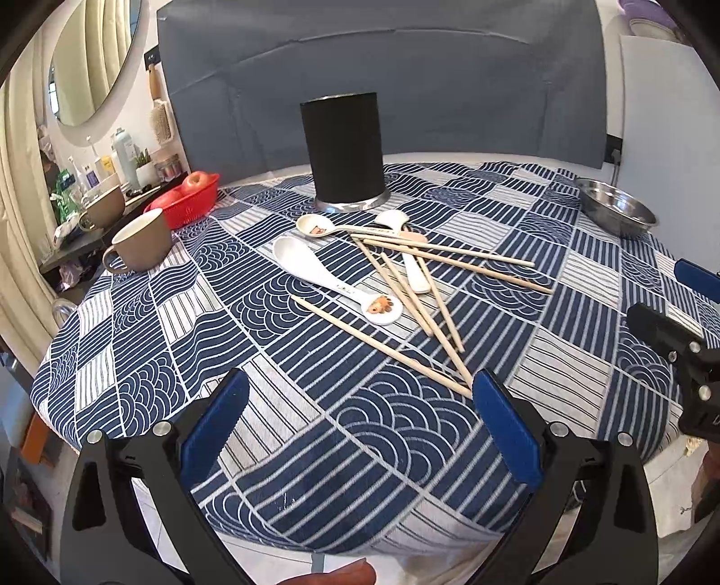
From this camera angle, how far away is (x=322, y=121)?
0.296 m

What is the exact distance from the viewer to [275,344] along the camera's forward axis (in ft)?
0.664

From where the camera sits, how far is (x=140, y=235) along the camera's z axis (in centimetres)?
29.2

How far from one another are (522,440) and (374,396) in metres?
0.107

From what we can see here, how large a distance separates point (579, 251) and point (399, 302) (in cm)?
23.7

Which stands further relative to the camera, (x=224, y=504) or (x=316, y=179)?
(x=316, y=179)

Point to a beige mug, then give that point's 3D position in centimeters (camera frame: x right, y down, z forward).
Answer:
[139, 240], at (-31.0, -7.4, 29.5)

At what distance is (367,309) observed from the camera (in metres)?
0.213

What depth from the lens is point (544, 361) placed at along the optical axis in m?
0.158

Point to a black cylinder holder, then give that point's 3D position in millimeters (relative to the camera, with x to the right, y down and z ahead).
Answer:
[344,150], at (-19, -181, 319)

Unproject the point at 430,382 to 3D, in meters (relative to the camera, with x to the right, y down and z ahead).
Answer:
(0.045, 0.056, 0.164)

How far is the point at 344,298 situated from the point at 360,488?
0.501 feet

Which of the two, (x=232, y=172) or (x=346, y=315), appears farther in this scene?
(x=232, y=172)

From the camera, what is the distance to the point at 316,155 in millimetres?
337

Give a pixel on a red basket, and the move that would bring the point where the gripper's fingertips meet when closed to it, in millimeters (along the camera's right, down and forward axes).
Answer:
[189, 205], offset (-311, -195, 290)

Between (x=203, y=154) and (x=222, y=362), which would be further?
(x=203, y=154)

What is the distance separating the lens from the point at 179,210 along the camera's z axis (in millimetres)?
412

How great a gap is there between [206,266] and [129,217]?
0.350 meters

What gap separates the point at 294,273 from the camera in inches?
9.75

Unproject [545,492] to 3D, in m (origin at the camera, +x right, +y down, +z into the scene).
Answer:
(0.044, 0.047, 0.041)
